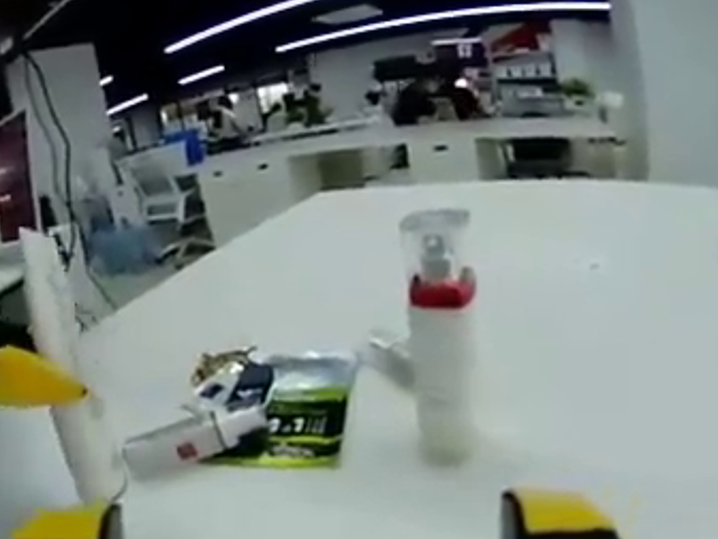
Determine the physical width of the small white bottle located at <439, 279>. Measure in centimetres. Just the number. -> 4
